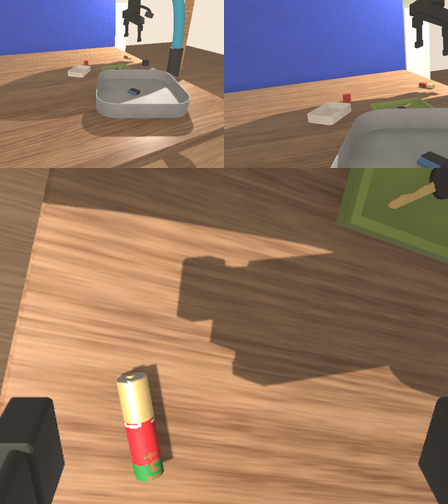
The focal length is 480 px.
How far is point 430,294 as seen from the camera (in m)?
0.292

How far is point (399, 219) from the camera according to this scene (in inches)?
10.65

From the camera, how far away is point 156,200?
221 millimetres

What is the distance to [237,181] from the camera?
0.234 meters

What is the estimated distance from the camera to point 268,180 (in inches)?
9.46

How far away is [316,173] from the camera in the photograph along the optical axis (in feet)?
0.819

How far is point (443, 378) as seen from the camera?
308 millimetres

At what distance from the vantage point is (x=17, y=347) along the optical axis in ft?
0.686
